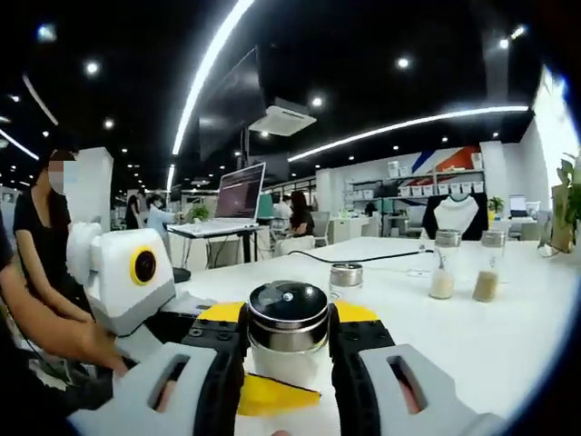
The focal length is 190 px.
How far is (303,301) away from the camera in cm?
9.8

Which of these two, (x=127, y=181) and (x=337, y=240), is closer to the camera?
(x=337, y=240)

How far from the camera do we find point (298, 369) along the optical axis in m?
0.087

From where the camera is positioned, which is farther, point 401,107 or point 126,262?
point 401,107

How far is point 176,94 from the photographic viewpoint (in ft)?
7.054

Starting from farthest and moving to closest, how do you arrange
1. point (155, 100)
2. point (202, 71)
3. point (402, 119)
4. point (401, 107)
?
point (402, 119), point (401, 107), point (155, 100), point (202, 71)

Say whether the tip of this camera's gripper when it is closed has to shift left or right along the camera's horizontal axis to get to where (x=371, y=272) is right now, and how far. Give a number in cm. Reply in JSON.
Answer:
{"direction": "right", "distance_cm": 20.3}

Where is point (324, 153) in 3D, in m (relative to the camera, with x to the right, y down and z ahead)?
(1.051, -1.905, 5.402)

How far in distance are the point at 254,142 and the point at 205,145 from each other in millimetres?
4100

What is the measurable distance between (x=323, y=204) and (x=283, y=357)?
5731 millimetres

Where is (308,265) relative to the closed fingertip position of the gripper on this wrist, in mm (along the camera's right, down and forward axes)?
(47, 90, 445)

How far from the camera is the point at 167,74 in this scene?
164.3 centimetres

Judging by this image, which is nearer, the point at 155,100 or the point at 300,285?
the point at 300,285

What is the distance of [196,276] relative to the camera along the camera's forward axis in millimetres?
460

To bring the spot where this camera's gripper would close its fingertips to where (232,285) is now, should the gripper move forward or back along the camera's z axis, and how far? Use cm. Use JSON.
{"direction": "forward", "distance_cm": 28.1}

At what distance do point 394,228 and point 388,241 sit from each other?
4181mm

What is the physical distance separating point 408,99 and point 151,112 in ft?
15.152

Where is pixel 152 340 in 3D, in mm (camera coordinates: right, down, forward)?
(-91, 81, 82)

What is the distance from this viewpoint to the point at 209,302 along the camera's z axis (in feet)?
0.482

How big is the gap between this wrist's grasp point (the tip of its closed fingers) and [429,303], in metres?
0.271

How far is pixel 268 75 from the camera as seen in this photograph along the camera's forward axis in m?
2.166

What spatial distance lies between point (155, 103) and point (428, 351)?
373.5cm

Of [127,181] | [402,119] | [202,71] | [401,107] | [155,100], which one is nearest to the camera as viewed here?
[202,71]

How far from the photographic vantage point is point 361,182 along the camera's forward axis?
5.315 m

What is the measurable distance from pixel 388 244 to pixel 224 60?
261.6cm

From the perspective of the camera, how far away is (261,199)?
1.945 m

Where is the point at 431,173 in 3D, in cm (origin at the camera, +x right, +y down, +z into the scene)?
(360.8, -114.3, 376.7)
